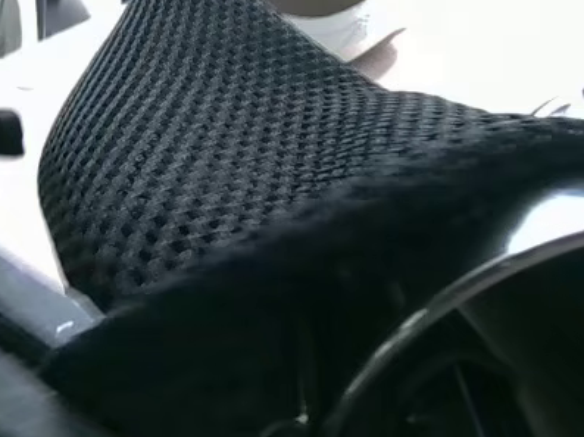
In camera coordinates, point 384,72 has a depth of 410 mm.
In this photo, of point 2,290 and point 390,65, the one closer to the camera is point 2,290.
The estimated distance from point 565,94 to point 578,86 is 20 mm.
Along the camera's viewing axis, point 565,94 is 340 mm out.
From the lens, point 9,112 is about 144 mm away.
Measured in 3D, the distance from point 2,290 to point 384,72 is 374 mm.
